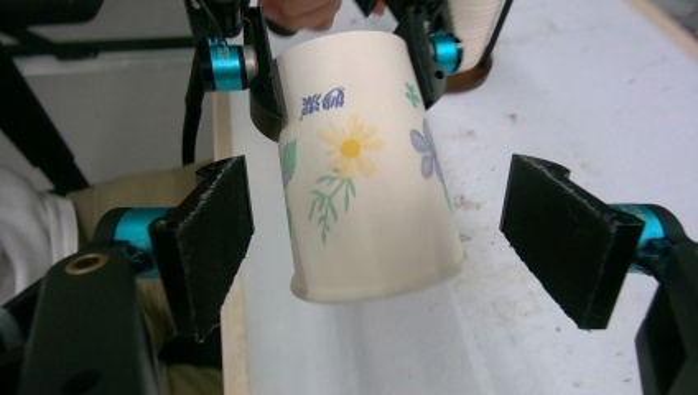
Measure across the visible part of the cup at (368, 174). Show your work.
Physical size ≈ 9.4 cm
Edges: (355, 31), (380, 295)
Size in the image = sqrt((380 - 355)^2 + (295 - 31)^2) = 265 px
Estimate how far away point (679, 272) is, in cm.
6.3
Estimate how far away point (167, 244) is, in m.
0.067
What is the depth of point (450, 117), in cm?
33.6
